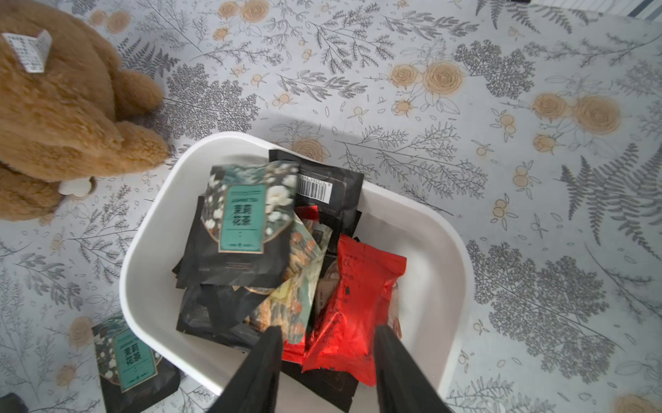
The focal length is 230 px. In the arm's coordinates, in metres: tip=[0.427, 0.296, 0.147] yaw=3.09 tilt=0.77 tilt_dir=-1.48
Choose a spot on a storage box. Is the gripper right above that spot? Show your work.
Storage box: at (151, 251)
Spot straight below the gripper: (340, 318)
Gap right in the picture ≈ -0.159 m
Gap up in the picture ≈ 0.043 m
Picture right, in the arm's axes = (cos(yaw), sin(yaw)) = (cos(3.09), sin(3.09)) = (-0.999, 0.052)
Picture up, in the arm's axes = (-sin(yaw), cos(yaw)) = (-0.052, -0.999)
Move = gap right · picture right + gap up · picture up = -0.159 · (-0.999, 0.052) + 0.043 · (-0.052, -0.999) = (0.157, -0.051) m
Target = tip + move = (0.427, 0.296) + (0.157, -0.051) = (0.584, 0.245) m
Length of the move = √(0.157² + (-0.051)²) = 0.165 m
Lined up (within 0.02 m)? 0.165 ≥ 0.02, so no
